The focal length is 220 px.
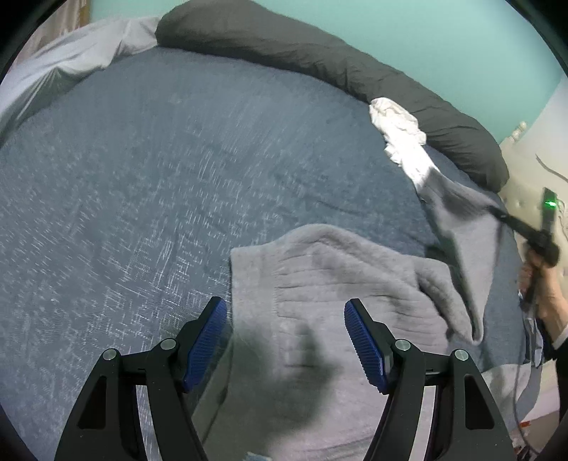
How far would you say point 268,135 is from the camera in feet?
1.15

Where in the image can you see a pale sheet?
(71,64)

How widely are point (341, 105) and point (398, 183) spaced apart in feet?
1.05

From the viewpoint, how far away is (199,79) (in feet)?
1.30

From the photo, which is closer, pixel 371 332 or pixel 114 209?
pixel 371 332

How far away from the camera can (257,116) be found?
14.70 inches

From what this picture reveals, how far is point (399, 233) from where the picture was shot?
0.34 m

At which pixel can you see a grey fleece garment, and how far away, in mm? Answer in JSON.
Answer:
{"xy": [320, 284], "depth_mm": 202}

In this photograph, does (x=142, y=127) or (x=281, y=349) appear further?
(x=142, y=127)

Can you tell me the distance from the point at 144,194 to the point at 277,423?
0.28m

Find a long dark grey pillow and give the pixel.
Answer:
(320, 53)

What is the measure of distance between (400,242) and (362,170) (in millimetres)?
160

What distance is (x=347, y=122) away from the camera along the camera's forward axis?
0.50 m

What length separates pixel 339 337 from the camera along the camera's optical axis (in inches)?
7.17

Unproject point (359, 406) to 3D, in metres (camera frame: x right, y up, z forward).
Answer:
(0.073, -0.161, 0.161)

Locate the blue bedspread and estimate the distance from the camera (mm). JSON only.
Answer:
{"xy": [142, 177], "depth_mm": 224}

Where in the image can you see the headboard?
(533, 170)

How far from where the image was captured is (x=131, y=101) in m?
0.29

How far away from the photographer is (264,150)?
1.064ft

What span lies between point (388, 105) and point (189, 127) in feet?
2.24

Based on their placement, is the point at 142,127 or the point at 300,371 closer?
the point at 300,371

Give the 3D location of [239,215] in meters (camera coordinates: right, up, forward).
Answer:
(-0.052, 0.031, 0.249)
